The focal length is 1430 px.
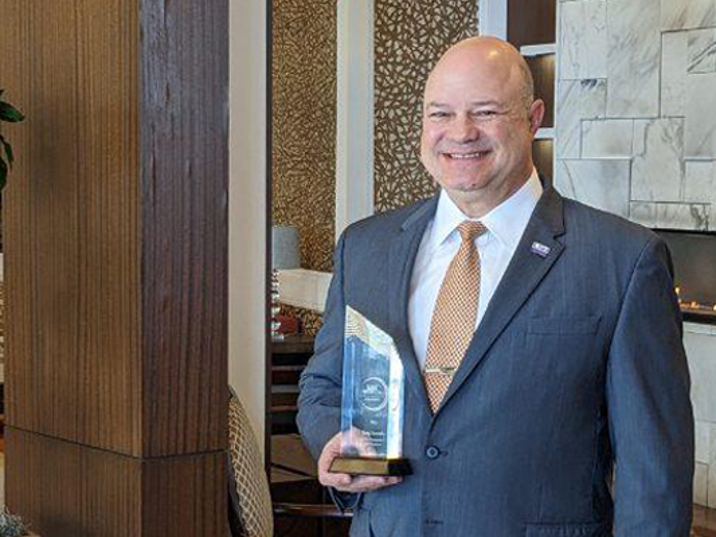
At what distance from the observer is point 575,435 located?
2.23 meters

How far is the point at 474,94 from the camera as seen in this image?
7.33ft

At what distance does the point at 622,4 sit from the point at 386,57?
5.84 ft

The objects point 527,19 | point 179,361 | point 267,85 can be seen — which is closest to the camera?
point 179,361

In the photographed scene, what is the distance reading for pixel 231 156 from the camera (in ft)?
12.8

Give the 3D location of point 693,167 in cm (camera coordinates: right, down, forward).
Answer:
(148, -45, 632)

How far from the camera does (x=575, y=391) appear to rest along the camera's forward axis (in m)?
2.22

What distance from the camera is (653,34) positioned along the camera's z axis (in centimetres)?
654

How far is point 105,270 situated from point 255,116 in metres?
1.05

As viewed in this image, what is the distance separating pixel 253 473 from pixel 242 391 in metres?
0.33

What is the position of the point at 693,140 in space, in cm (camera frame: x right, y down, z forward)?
(148, -57, 632)

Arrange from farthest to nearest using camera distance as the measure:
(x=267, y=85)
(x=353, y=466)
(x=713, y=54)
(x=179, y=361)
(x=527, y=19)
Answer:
(x=527, y=19) > (x=713, y=54) > (x=267, y=85) > (x=179, y=361) > (x=353, y=466)

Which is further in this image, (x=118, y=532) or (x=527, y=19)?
(x=527, y=19)

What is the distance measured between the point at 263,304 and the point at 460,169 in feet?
6.00

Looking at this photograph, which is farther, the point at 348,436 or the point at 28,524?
the point at 28,524

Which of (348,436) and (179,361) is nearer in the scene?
(348,436)

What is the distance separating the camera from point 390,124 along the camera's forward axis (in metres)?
8.16

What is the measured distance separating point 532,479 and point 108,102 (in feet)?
4.20

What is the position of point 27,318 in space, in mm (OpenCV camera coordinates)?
(-758, 116, 3295)

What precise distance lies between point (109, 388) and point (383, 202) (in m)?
5.23

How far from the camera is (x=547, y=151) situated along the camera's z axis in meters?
7.61

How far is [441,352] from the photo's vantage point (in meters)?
2.27

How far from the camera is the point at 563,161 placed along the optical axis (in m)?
7.09
